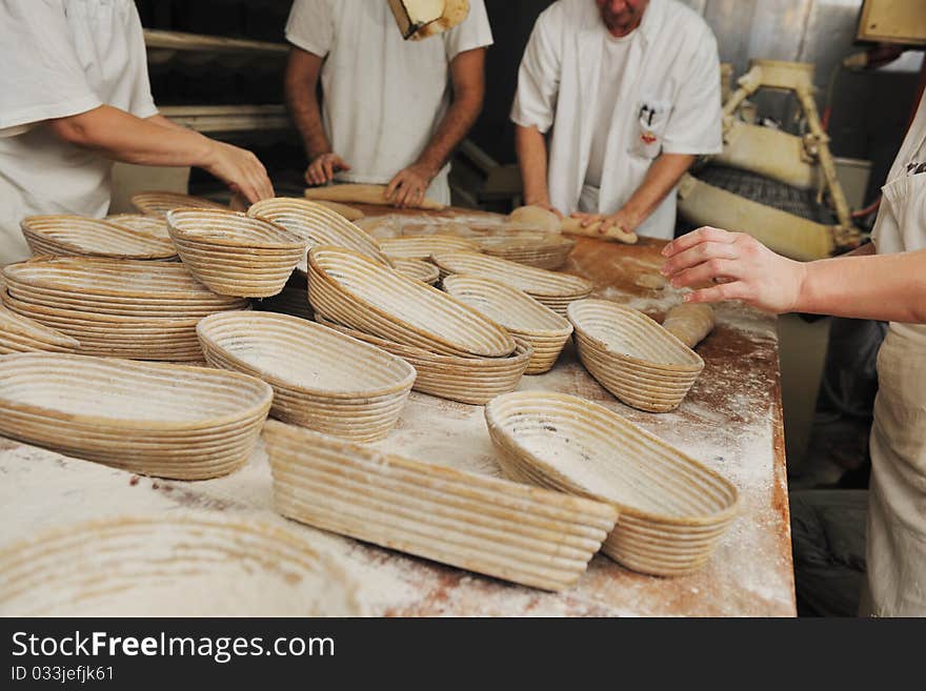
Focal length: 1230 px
how much farther is the point at (82, 265) compared to the flour-dusted basket located at (435, 509)
A: 0.58 m
B: 0.34 m
=> B
the depth at the point at (181, 550)?
A: 2.05 m
B: 0.77 m
C: 1.26 m
=> C
Estimate, in the real 3D scene, the distance from the point at (589, 450) to the flour-dusted basket located at (435, 509).
A: 0.03 m
B: 0.25 m
C: 0.13 m
D: 0.06 m
=> B
Depth to the point at (41, 51), please.
A: 0.92 m
B: 7.67 m
C: 1.86 m
D: 3.78 m
=> C
How much distance separates the camera from the point at (589, 450)?
A: 1.47 m
B: 3.07 m
C: 6.41 m
=> A
So how far is the point at (82, 265) from the point at (41, 51)?
A: 0.42 m
B: 0.25 m
=> A
